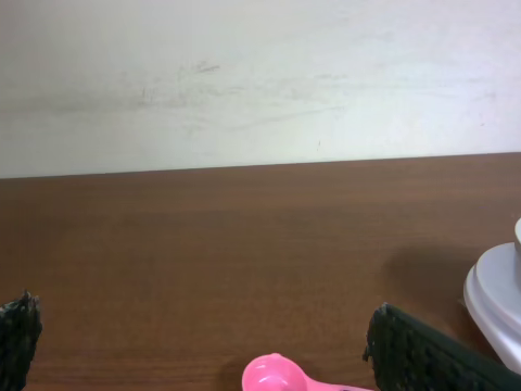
Is 10 cm more than the distance from the fingertips to the smooth white plastic scale @ (519,330)? -> No.
Is 10 cm more than the distance from the fingertips to the scoop @ (272,374)? -> No.
